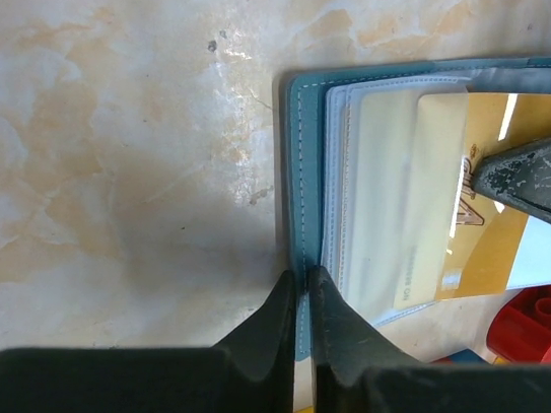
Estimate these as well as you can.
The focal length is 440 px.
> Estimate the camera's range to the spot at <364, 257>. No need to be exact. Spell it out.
Sixteen centimetres
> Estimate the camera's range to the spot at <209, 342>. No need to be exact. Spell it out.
Fifteen centimetres
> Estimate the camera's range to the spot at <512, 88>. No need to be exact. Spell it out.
Sixteen centimetres
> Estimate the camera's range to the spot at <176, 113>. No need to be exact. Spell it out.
Eleven centimetres
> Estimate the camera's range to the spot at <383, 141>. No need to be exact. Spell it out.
Fourteen centimetres
